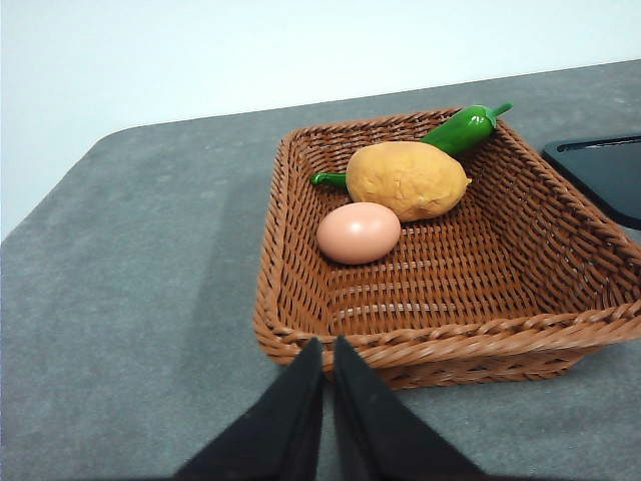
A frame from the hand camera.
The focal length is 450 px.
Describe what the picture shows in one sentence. A brown woven basket holds a pinkish-brown egg-shaped item, a lumpy yellow item and a long green pepper-like item, with part of a dark flat object to its right.
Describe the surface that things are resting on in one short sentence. It is a flat, dark grey surface with a slightly mottled look.
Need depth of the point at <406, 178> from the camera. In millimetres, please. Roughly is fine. 332
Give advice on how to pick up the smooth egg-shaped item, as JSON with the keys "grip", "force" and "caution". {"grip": "close the fingers on opposite sides around its middle", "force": "gentle", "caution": "it may be fragile, and the yellow item is right beside it, so avoid bumping that"}
